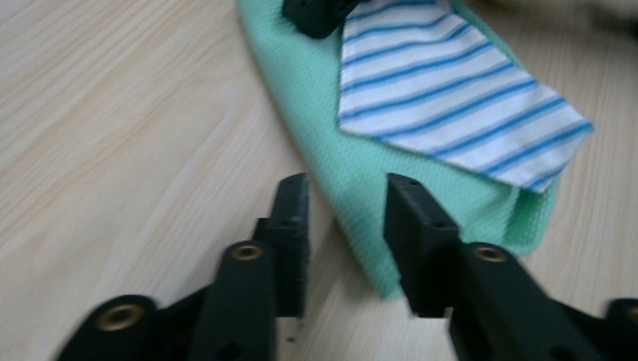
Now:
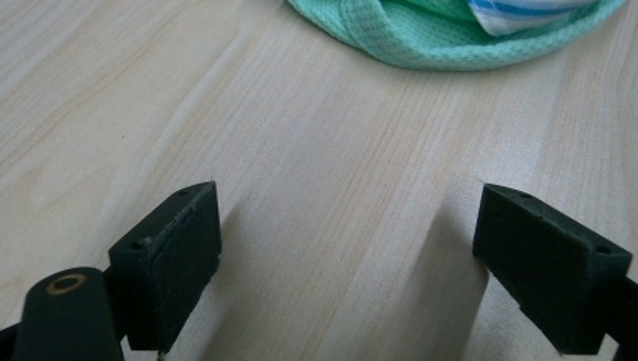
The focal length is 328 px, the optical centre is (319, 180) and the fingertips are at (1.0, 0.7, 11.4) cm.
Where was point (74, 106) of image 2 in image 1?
[75, 177]
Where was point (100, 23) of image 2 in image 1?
[100, 98]
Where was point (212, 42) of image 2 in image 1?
[203, 122]
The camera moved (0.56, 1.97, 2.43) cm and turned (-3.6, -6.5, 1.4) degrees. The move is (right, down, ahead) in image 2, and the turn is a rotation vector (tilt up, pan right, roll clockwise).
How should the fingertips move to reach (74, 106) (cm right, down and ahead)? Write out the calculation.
In image 1: (75, 177)
Lens distortion: small
With the camera's turn undone = (75, 177) rotated by (3.6, 6.5, -1.4) degrees = (128, 162)
Parallax in y = 162 - 106 = 56 px
Pixels from centre = 162 - 180 = -18 px
Depth = (focal length * move down - pixels from centre * move ahead) / parallax = (328 * 1.97 - (-18) * 2.43) / 56 = (646.16 - (-43.74)) / 56 = 689.9 / 56 = 12.3 cm
Right of the camera = (x - centre x) * depth / focal length = (74 - 319) * 12.3 / 328 = -9.2 cm
Down from the camera = (y - centre y) * depth / focal length = (106 - 180) * 12.3 / 328 = -2.8 cm
Offset = (right, down, depth) - fingertips = (-9.2, -2.8, 12.3) - (1.0, 0.7, 11.4) = (-10.2, -3.5, 0.9) cm
If I closed now, would that point be between the fingertips? no
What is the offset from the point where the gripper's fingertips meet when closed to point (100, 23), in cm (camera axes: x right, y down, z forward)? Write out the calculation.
In image 1: (100, 98)
Lens distortion: small
With the camera's turn undone = (100, 98) rotated by (3.6, 6.5, -1.4) degrees = (145, 87)
Parallax in y = 87 - 23 = 64 px
Pixels from centre = 87 - 180 = -93 px
Depth = (focal length * move down - pixels from centre * move ahead) / parallax = (328 * 1.97 - (-93) * 2.43) / 64 = (646.16 - (-225.99)) / 64 = 872.15 / 64 = 13.6 cm
Right of the camera = (x - centre x) * depth / focal length = (100 - 319) * 13.6 / 328 = -9.1 cm
Down from the camera = (y - centre y) * depth / focal length = (23 - 180) * 13.6 / 328 = -6.5 cm
Offset = (right, down, depth) - fingertips = (-9.1, -6.5, 13.6) - (1.0, 0.7, 11.4) = (-10.1, -7.2, 2.2) cm
If I closed now, would that point be between the fingertips? no
